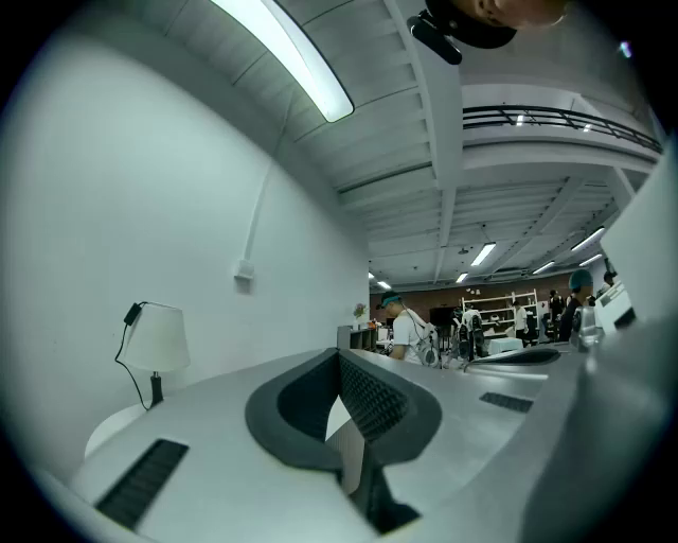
I'm trying to figure out if the point at (293, 142) or the point at (479, 277) is closer to the camera. Which?
(1) the point at (479, 277)
(2) the point at (293, 142)
(2)

Compute the depth of the point at (196, 355) in camera coordinates.
(1) 0.51 m
(2) 0.87 m
(1)

For this image, is the point at (331, 244) less than 1 m away from the camera?
(1) Yes
(2) No
(2)

Identify whichever of the point at (412, 227) and the point at (328, 170) lies farther from the camera.
(1) the point at (328, 170)
(2) the point at (412, 227)
(2)

Camera-to-point at (224, 352) range?
(1) 0.62 m
(2) 0.20 m
(3) 0.35 m
(1)

